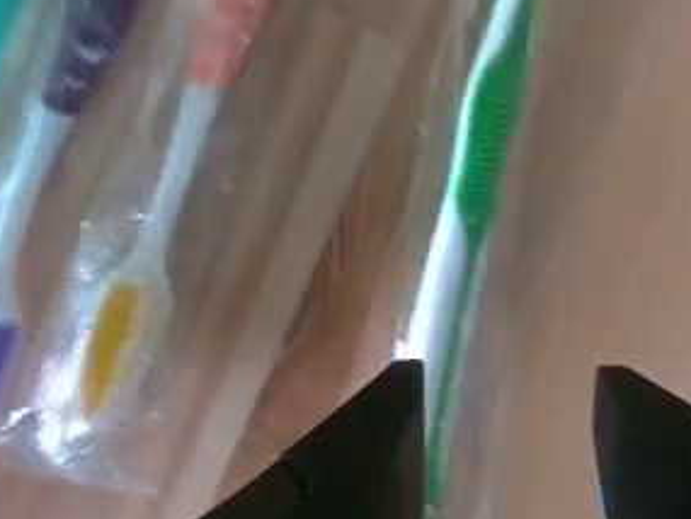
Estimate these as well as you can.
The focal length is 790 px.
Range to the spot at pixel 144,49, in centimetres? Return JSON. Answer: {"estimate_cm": 14.9}
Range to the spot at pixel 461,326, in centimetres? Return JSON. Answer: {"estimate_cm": 15.7}
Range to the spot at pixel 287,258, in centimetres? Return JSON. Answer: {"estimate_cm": 15.5}
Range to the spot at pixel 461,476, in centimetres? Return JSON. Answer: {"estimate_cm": 16.4}
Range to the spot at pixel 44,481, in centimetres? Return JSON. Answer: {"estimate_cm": 16.2}
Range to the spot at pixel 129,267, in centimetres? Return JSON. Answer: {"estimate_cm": 15.5}
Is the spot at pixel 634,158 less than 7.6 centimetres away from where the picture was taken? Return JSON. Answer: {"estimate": false}
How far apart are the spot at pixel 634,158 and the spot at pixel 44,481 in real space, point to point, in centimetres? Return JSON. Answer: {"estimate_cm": 13.5}
